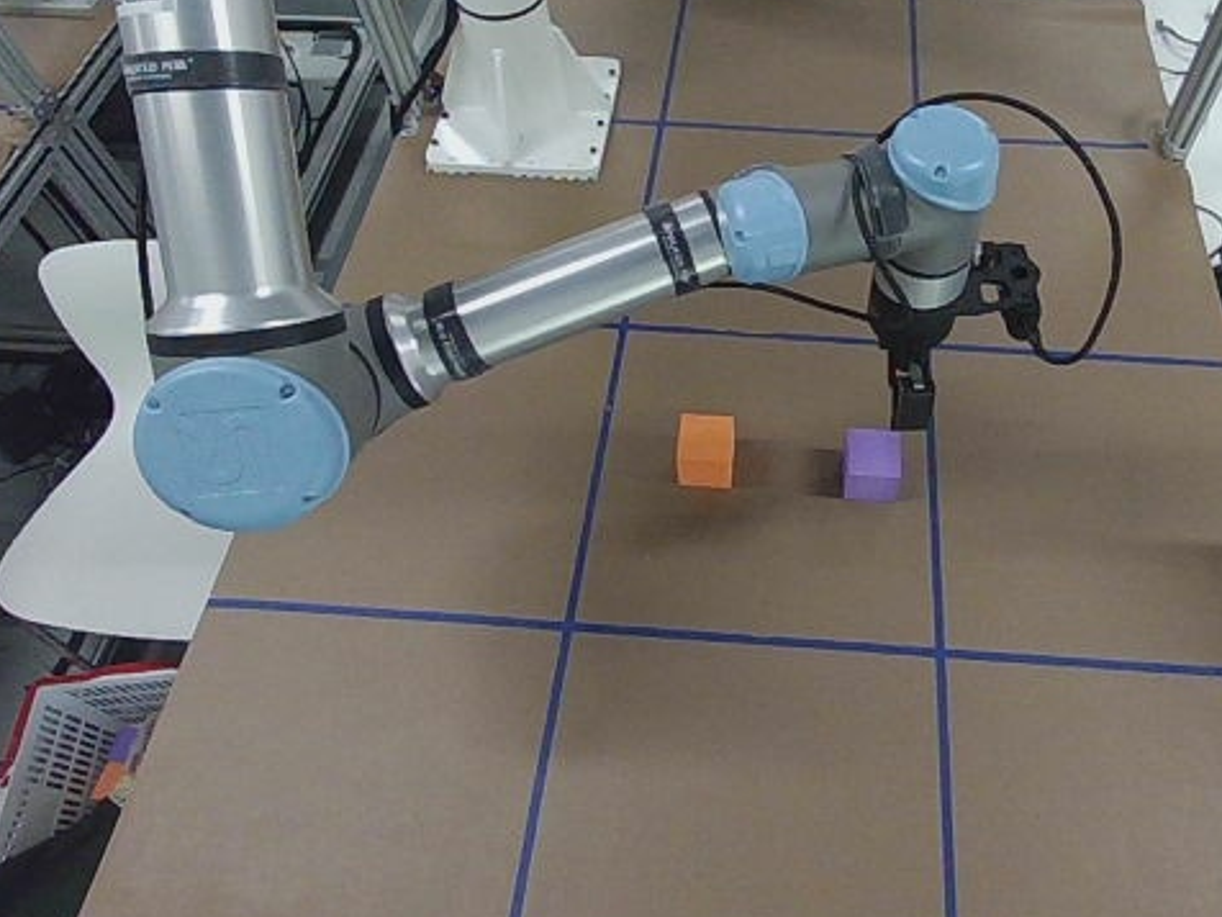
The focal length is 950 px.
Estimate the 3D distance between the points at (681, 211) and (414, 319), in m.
0.224
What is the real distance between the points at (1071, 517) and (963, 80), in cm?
78.3
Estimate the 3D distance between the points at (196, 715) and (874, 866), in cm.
69.6
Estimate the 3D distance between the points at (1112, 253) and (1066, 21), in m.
0.528
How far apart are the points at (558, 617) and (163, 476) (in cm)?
52.6
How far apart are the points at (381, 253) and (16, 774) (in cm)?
106.2
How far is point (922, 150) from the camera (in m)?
0.631
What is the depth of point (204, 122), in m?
0.556
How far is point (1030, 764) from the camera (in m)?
0.941
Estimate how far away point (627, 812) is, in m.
0.916
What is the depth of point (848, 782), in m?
0.933
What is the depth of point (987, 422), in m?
1.171
